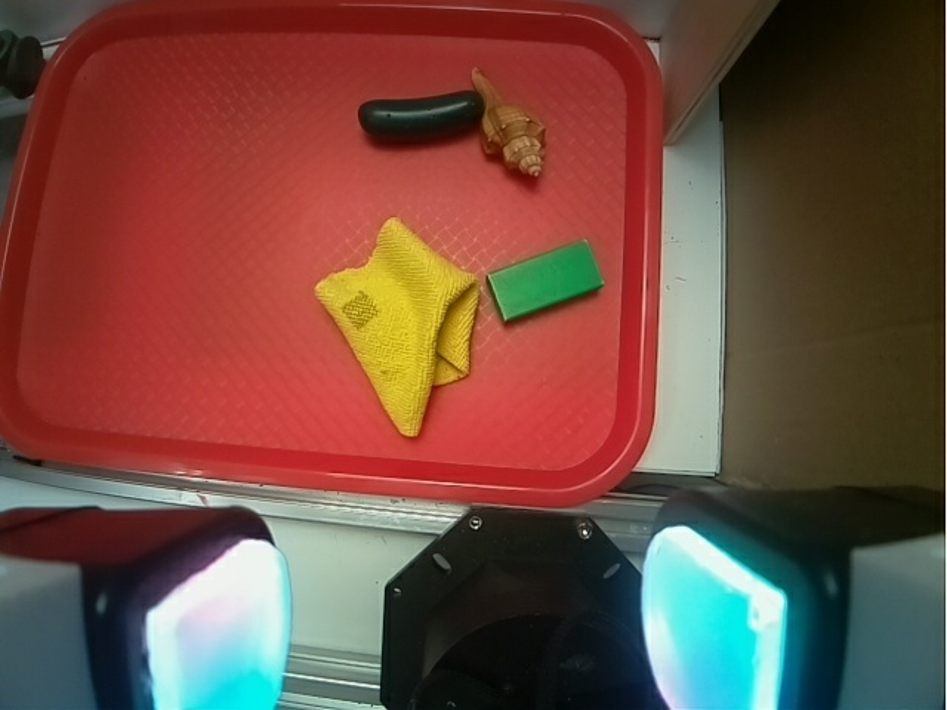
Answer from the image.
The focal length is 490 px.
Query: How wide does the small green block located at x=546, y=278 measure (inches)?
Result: About 1.2 inches, judging by the image.
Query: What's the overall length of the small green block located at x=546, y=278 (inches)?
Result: 2.5 inches.
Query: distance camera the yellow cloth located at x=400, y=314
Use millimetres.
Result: Roughly 271 millimetres from the viewpoint.
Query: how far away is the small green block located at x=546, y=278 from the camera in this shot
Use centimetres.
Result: 28.1 centimetres or so.
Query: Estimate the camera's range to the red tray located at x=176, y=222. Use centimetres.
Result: Around 30.1 centimetres.
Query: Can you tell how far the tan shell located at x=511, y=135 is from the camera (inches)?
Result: About 11.0 inches from the camera.
